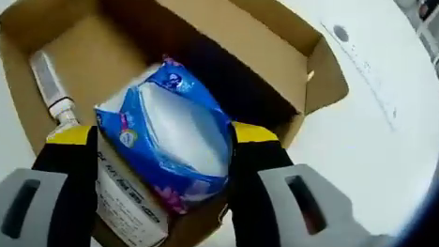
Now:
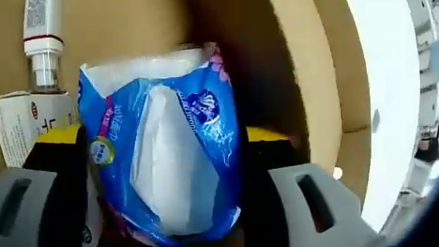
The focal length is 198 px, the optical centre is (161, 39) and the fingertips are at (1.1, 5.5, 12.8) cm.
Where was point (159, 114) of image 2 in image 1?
[149, 94]
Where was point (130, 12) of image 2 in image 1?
[107, 65]
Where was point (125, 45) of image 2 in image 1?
[113, 85]
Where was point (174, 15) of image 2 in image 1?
[134, 54]
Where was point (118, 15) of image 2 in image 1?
[100, 70]
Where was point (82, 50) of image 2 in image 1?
[87, 101]
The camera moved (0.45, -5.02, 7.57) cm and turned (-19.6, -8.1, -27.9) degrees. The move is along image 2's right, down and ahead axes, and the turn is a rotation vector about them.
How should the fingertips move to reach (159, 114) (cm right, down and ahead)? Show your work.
Match in image 1: (149, 94)
Lens distortion: small
Without the rotation = (149, 94) rotated by (19.6, 8.1, 27.9) degrees = (169, 22)
Parallax in y = 22 - 114 = -92 px
Pixels from centre = 22 - 39 = -17 px
Depth = (focal length · move down - pixels from centre · move ahead) / parallax = (198 · (-5.02) - (-17) · 7.57) / (-92) = (-993.96 - (-128.69)) / (-92) = -865.27 / (-92) = 9.4 cm
Right of the camera = (x - centre x) · depth / focal length = (159 - 161) · 9.4 / 198 = -0.1 cm
Down from the camera = (y - centre y) · depth / focal length = (114 - 39) · 9.4 / 198 = 3.6 cm
Offset = (right, down, depth) - fingertips = (-0.1, 3.6, 9.4) - (1.1, 5.5, 12.8) = (-1.2, -1.9, -3.4) cm
Would the fingertips close on that exact spot? maybe
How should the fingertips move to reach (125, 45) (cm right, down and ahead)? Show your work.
Match in image 1: (113, 85)
Lens distortion: small
Without the rotation = (113, 85) rotated by (19.6, 8.1, 27.9) degrees = (142, -2)
Parallax in y = -2 - 45 = -47 px
Pixels from centre = -2 - 39 = -41 px
Depth = (focal length · move down - pixels from centre · move ahead) / parallax = (198 · (-5.02) - (-41) · 7.57) / (-47) = (-993.96 - (-310.37)) / (-47) = -683.59 / (-47) = 14.5 cm
Right of the camera = (x - centre x) · depth / focal length = (125 - 161) · 14.5 / 198 = -2.6 cm
Down from the camera = (y - centre y) · depth / focal length = (45 - 39) · 14.5 / 198 = 0.4 cm
Offset = (right, down, depth) - fingertips = (-2.6, 0.4, 14.5) - (1.1, 5.5, 12.8) = (-3.7, -5.1, 1.7) cm
Would the fingertips close on that exact spot? no
